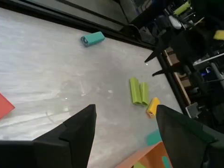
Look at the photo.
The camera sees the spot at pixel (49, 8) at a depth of 30.9 centimeters.
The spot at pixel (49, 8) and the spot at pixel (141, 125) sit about 33.9 centimeters from each other.
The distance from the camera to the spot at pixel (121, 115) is 34.0 centimeters.
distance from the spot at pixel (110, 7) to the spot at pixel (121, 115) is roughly 280.1 centimeters
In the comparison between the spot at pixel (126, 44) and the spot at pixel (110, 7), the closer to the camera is the spot at pixel (126, 44).
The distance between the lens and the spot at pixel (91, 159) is 24.2 centimeters.
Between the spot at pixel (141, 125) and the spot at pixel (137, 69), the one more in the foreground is the spot at pixel (141, 125).
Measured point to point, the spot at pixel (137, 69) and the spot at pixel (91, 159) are 32.5 centimeters apart.
